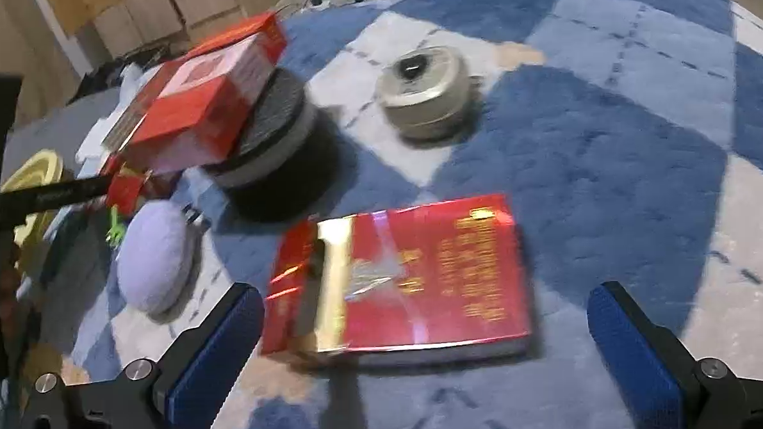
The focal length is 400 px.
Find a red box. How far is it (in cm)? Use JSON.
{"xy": [203, 99], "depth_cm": 16.8}
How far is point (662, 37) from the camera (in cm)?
24.0
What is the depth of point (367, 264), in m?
0.152
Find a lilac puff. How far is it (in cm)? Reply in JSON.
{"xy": [158, 259], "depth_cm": 18.7}
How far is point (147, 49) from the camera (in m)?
1.608
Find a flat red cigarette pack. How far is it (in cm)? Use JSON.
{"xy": [421, 278], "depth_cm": 14.3}
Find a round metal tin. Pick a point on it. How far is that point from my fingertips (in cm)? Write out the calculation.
Where the fingertips would meet: at (430, 280), depth ≈ 12.9 cm
Round metal tin: at (427, 99), depth ≈ 20.7 cm
Forward = object depth - fingertip depth = 20.7 - 12.9 = 7.8 cm
Right of the fingertips ≈ -0.1 cm
Down from the fingertips ≈ -7.4 cm
Distance = sqrt(forward^2 + right^2 + down^2) = sqrt(7.8^2 + (-0.1)^2 + (-7.4)^2) = 10.8 cm
